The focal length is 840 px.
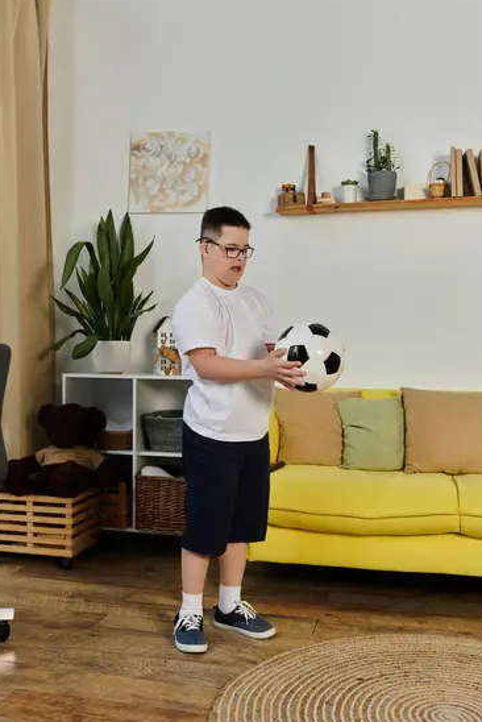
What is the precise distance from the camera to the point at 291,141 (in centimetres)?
386

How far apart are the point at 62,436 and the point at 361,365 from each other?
4.49ft

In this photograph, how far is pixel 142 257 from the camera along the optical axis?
3798 mm

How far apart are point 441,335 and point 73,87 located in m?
2.16

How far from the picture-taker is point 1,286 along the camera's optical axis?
363 centimetres

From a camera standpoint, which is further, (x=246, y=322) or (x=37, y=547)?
(x=37, y=547)

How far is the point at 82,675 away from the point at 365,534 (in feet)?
3.69

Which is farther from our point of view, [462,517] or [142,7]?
[142,7]

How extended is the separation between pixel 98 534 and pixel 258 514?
1320 millimetres

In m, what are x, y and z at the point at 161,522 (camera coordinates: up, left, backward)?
(-0.70, 0.35, -3.64)

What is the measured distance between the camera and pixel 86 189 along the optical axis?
4.11 m

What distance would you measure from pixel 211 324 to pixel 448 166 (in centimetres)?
177

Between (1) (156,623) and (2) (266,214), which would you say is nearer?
(1) (156,623)

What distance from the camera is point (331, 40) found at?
382 cm

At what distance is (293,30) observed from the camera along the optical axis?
12.7 ft

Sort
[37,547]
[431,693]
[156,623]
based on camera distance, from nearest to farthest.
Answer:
[431,693] < [156,623] < [37,547]

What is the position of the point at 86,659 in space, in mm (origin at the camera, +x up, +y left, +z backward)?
(-859, 446, -2414)

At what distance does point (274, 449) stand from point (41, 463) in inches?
40.3

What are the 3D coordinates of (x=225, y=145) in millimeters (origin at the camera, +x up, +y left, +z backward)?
(1016, 71, -3939)

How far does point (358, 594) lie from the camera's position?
10.1 ft

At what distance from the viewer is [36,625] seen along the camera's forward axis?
106 inches

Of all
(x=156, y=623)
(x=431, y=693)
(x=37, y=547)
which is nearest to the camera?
(x=431, y=693)

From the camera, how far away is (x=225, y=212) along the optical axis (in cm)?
250
